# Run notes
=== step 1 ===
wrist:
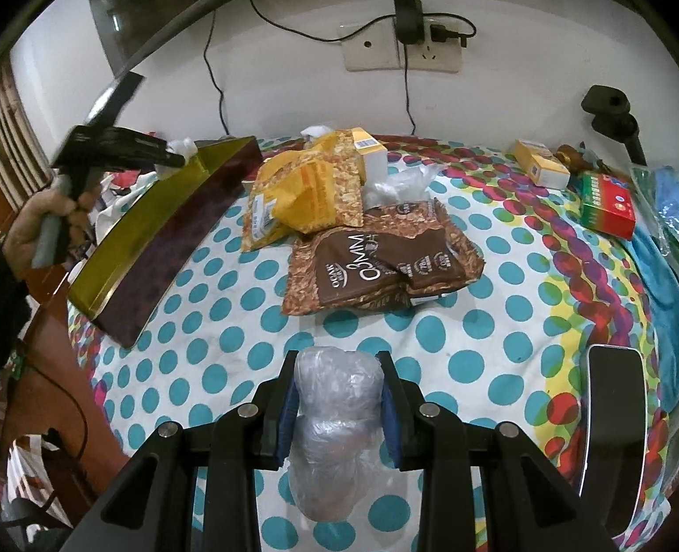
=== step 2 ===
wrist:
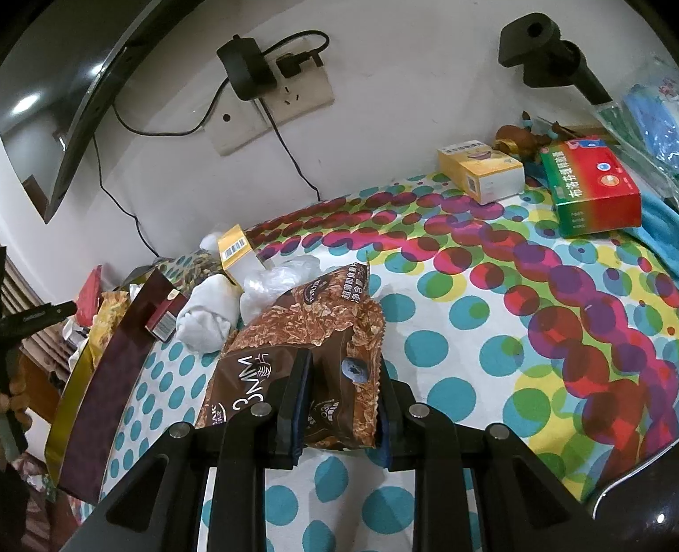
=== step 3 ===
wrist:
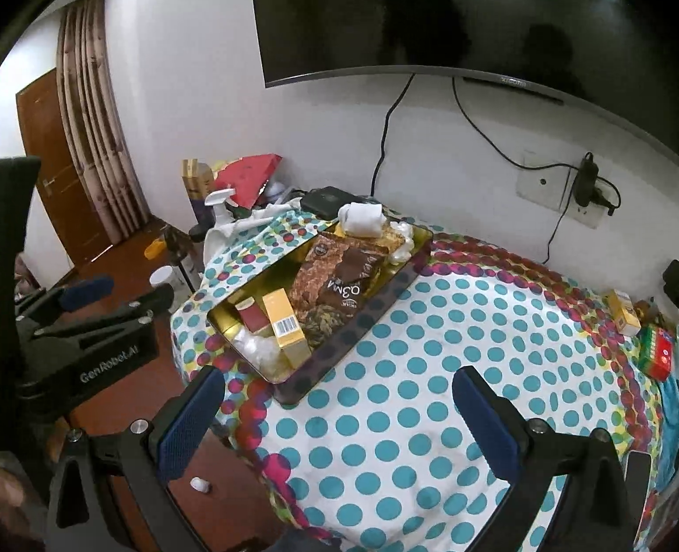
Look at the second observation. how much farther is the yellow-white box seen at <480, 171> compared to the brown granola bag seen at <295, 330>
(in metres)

Around 0.048 metres

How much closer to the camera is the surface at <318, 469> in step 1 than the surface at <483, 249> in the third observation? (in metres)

0.386 metres

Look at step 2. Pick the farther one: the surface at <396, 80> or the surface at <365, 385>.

The surface at <396, 80>

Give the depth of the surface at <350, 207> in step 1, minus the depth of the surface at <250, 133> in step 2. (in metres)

-0.081 metres

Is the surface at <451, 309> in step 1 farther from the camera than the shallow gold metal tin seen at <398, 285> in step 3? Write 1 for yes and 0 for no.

0

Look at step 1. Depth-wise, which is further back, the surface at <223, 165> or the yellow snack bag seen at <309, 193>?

The surface at <223, 165>

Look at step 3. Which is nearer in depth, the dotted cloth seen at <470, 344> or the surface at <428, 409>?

The surface at <428, 409>

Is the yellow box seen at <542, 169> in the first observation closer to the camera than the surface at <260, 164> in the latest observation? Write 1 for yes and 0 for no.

1

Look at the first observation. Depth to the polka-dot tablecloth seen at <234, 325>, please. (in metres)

Around 0.212 metres

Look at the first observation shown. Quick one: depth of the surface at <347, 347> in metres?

Around 0.179 metres

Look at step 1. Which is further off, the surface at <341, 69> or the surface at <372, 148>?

The surface at <341, 69>

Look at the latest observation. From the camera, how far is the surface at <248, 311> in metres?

Around 0.342 metres

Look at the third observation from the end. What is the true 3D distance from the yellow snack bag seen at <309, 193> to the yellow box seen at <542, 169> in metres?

Around 0.279 metres

